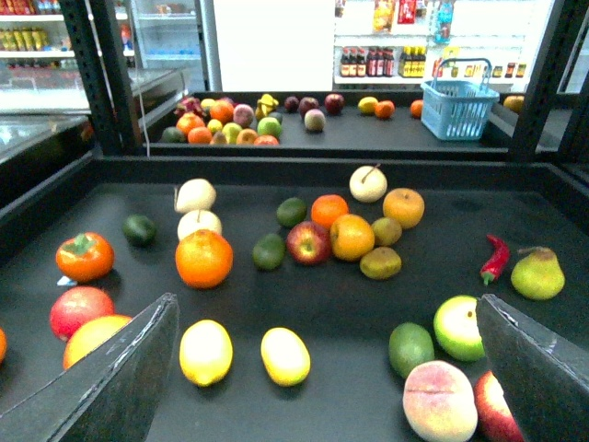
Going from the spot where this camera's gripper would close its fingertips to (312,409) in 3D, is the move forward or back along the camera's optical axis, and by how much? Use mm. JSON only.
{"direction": "forward", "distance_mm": 350}

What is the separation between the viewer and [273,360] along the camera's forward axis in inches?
17.81

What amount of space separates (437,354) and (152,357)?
50.6 cm

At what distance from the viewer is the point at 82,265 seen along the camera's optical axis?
61.7cm

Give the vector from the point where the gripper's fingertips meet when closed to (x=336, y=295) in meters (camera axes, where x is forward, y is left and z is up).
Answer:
(0.537, -0.065, -0.099)

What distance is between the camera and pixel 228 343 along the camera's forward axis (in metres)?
0.479

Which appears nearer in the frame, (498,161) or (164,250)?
(164,250)

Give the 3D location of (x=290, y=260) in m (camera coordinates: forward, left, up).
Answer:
(0.717, 0.008, -0.068)

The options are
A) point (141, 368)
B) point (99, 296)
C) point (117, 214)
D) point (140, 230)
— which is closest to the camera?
point (141, 368)

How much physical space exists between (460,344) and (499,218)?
48.2cm

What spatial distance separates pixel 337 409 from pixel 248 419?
0.356ft

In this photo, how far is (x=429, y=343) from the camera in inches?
18.16

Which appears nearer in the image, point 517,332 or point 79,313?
point 517,332

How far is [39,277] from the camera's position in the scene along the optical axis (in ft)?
2.199

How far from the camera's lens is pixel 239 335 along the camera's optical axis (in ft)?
1.819

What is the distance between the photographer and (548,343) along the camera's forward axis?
0.079 meters

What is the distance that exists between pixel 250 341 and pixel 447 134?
1.111 metres

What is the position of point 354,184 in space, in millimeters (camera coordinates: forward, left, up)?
(908, -149, 101)

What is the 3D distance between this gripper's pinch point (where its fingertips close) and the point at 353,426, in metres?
0.399

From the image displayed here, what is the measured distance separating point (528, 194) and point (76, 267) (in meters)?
1.021

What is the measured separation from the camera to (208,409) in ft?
1.474

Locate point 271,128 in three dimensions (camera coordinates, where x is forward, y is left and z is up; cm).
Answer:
(130.1, 8.4, 34.4)

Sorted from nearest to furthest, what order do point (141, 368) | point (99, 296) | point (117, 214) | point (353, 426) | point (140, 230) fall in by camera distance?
point (141, 368)
point (353, 426)
point (99, 296)
point (140, 230)
point (117, 214)

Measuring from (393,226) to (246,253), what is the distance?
296mm

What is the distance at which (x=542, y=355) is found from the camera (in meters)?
0.075

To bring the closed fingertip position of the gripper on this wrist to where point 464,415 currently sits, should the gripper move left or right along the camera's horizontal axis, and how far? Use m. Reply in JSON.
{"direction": "right", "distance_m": 0.162}
